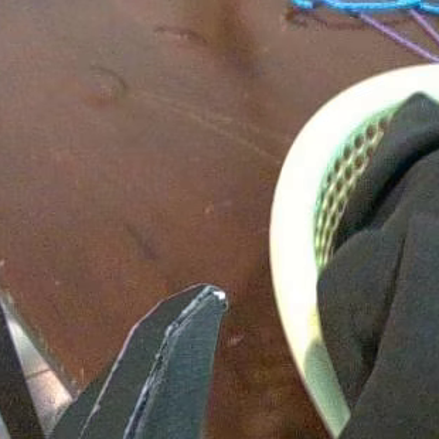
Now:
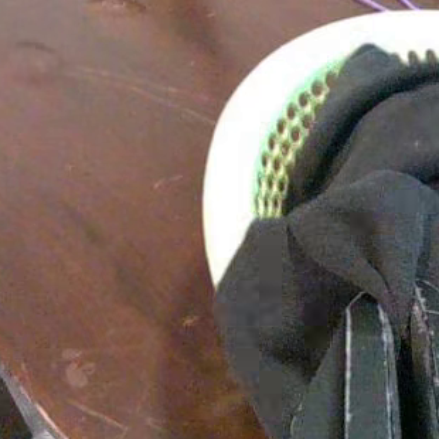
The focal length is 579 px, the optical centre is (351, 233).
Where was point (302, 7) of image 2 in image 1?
[350, 48]
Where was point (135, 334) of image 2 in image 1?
hidden
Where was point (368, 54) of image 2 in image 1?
[421, 103]
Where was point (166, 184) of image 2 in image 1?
[218, 209]
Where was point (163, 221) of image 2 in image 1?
[214, 243]
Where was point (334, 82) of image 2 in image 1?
[388, 127]
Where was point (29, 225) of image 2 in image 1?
[90, 238]
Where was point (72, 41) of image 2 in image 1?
[137, 68]
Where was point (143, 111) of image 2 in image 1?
[199, 137]
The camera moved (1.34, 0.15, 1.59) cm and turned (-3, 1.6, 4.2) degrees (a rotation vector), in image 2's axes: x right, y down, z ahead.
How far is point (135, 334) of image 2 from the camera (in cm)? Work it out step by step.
Match in image 1: hidden, so can't triangulate
Estimated depth ≈ 25.2 cm
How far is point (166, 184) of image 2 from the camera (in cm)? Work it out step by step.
Match in image 1: (218, 209)
Lens distortion: small
Corrected for the turn = (218, 209) rotated by (3, -1.6, -4.2) degrees = (198, 189)
Shift in x = 198 - 166 = 32 px
Pixels from centre = 198 - 351 = -153 px
Depth = (focal length × move right - pixels from centre × move ahead) / shift = (579 × 1.34 - (-153) × 1.59) / 32 = (775.86 - (-243.27)) / 32 = 1019.13 / 32 = 31.8 cm
